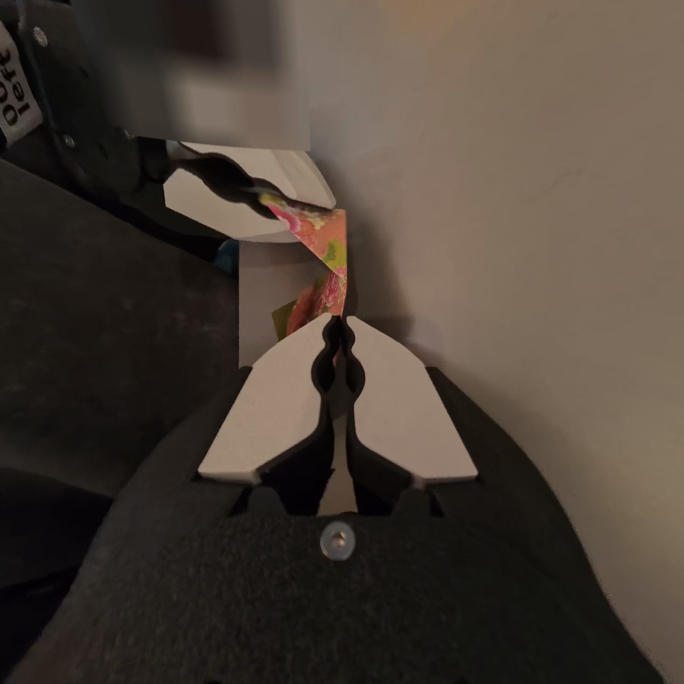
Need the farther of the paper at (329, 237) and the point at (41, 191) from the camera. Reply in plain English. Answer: The point at (41, 191) is more distant.
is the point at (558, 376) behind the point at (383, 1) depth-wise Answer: No
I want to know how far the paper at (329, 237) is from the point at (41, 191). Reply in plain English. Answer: It comes to 10.6 inches.
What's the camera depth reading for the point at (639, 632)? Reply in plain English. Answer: It's 3.8 inches away.
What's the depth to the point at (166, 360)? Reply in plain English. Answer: I'd estimate 10.2 inches.
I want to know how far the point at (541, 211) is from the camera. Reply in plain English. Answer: It's about 5.4 inches away.
